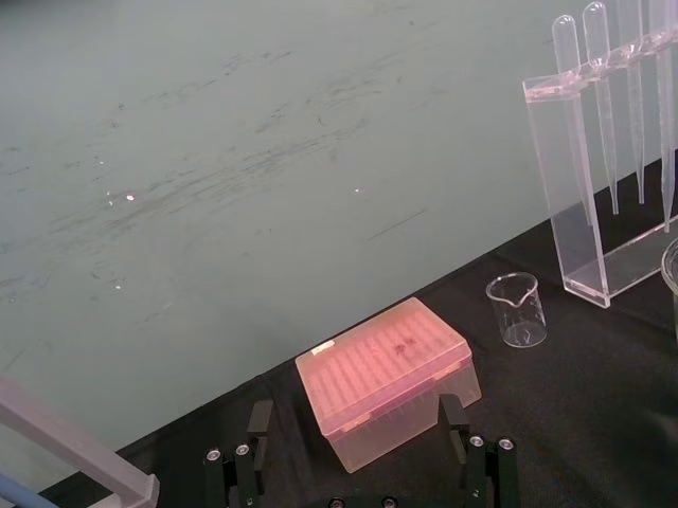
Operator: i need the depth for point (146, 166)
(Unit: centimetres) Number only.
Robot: 57
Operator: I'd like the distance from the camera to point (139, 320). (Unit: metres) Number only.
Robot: 0.63
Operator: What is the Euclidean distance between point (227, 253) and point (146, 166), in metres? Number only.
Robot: 0.17
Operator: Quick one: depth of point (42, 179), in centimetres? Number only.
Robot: 54
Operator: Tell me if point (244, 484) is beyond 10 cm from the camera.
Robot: yes
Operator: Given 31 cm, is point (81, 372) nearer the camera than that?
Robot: no
